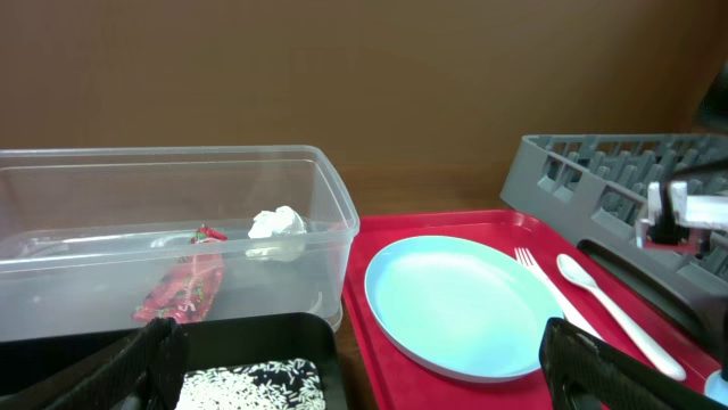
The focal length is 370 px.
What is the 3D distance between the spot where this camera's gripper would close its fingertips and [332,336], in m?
0.18

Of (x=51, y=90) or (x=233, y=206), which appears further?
(x=51, y=90)

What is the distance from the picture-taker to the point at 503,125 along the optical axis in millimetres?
699

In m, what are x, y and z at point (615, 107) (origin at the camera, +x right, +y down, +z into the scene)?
(0.523, -0.206, 0.762)

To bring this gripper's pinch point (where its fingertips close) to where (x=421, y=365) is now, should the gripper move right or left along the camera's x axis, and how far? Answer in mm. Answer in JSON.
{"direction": "right", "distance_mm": 46}

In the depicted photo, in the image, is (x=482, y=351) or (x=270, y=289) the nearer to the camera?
(x=270, y=289)

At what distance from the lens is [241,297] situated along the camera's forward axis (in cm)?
27.0

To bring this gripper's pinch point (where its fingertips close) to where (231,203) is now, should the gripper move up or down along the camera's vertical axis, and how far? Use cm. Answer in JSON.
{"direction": "up", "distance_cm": 3.7}

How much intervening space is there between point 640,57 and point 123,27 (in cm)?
89.0

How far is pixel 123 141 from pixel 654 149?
2.868 ft

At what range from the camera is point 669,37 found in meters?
0.72

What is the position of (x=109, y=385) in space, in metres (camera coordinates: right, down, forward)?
(-0.048, 0.034, 0.069)

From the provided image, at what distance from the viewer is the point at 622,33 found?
2.235ft

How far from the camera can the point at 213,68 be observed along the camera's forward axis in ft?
1.68

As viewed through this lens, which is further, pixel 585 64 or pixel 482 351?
pixel 585 64

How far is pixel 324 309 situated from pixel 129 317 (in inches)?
5.59

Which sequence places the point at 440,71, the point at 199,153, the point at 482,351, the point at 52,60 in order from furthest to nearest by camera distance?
1. the point at 440,71
2. the point at 52,60
3. the point at 199,153
4. the point at 482,351

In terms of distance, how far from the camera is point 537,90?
2.246 feet

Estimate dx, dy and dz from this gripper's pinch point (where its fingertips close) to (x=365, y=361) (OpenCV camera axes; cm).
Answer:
(0.2, 8.7, 19.1)

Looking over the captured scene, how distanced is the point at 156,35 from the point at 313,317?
1.413 feet

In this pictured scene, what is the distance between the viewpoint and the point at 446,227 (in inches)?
19.07

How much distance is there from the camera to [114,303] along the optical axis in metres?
0.24

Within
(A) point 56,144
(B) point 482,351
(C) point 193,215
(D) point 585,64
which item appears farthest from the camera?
(D) point 585,64

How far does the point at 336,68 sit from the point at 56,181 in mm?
377

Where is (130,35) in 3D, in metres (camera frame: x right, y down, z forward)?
(-0.299, -0.217, 0.466)

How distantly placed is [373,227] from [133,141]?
36.8 cm

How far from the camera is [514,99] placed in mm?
680
